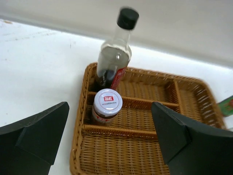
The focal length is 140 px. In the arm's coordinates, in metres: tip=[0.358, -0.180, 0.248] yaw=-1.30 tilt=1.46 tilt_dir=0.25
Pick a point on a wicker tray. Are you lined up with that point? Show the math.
Wicker tray: at (109, 130)
Going straight down, the gripper lands at: (90, 147)
Offset right in the picture ~ 0.037 m
Offset up in the picture ~ 0.029 m
Picture right, in the arm's axes = (cos(yaw), sin(yaw)) = (cos(-1.30), sin(-1.30)) = (0.267, -0.964)
Picture up, in the arm's axes = (-sin(yaw), cos(yaw)) = (0.964, 0.267)
Move = offset right * picture right + offset up * picture up = 0.037 * (0.267, -0.964) + 0.029 * (0.964, 0.267) = (0.038, -0.028) m
New position = tip + move = (0.358, -0.180) + (0.038, -0.028) = (0.396, -0.208) m
Distance to move = sqrt(0.038**2 + (-0.028)**2) = 0.047 m
Lined up (within 0.02 m)? 0.047 >= 0.02, so no
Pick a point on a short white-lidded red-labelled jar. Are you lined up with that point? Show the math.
Short white-lidded red-labelled jar: at (106, 106)
Going straight down, the gripper lands at: (90, 147)
Offset right in the picture ~ 0.019 m
Offset up in the picture ~ 0.065 m
Picture right, in the arm's axes = (cos(yaw), sin(yaw)) = (cos(-1.30), sin(-1.30)) = (0.267, -0.964)
Picture up, in the arm's axes = (-sin(yaw), cos(yaw)) = (0.964, 0.267)
Move = offset right * picture right + offset up * picture up = 0.019 * (0.267, -0.964) + 0.065 * (0.964, 0.267) = (0.068, -0.001) m
New position = tip + move = (0.358, -0.180) + (0.068, -0.001) = (0.426, -0.181) m
Distance to move = sqrt(0.068**2 + (-0.001)**2) = 0.068 m
Lined up (within 0.02 m)? 0.068 >= 0.02, so no
